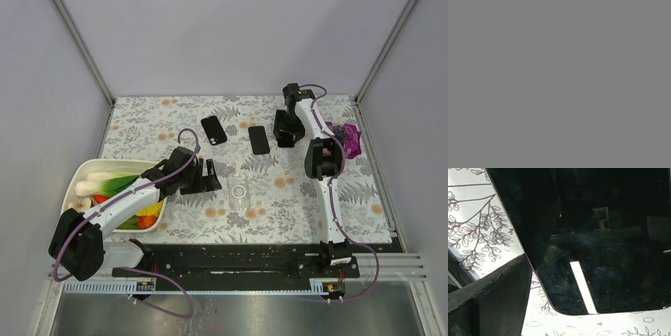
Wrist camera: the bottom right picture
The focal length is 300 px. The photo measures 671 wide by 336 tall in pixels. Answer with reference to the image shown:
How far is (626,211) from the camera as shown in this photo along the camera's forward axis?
122mm

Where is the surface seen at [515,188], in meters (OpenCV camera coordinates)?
(-0.017, -0.026, 0.123)

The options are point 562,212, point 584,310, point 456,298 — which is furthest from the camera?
point 584,310

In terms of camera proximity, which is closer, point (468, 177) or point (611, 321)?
point (468, 177)

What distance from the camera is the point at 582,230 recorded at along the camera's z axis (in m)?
0.132

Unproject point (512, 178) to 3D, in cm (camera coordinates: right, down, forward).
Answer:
(-1.8, -2.9, 12.0)

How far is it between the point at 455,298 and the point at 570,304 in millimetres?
81

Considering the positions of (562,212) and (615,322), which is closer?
(562,212)

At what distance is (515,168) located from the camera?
0.117 meters

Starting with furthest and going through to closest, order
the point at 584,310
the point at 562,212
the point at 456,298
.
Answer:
the point at 584,310
the point at 562,212
the point at 456,298

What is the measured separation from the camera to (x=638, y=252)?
135 millimetres

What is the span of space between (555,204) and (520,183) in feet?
0.053

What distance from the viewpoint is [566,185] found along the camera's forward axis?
0.118m

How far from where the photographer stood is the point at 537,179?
11.9cm

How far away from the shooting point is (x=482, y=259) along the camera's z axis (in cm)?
16.5

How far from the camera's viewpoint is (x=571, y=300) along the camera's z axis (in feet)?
0.545

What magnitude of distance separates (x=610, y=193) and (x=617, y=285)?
54 mm

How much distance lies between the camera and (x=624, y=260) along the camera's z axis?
0.459ft

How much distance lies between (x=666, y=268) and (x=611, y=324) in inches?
2.61

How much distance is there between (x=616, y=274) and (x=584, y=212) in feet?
0.130

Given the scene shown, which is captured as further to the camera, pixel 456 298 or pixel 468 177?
pixel 468 177

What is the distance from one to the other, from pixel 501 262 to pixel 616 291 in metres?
0.062

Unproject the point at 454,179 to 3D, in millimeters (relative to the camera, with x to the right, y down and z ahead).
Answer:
(-45, -31, 134)
